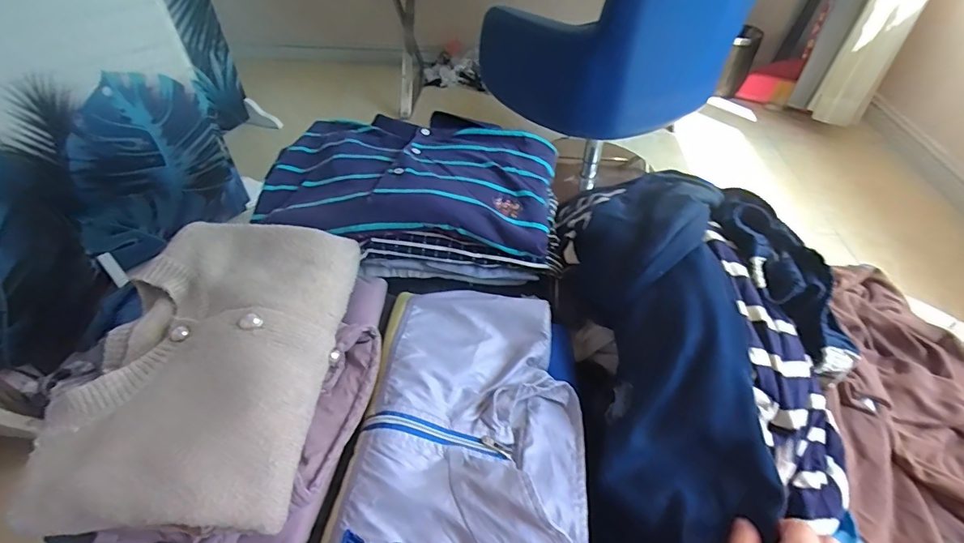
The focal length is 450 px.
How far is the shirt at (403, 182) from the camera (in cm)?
55.4
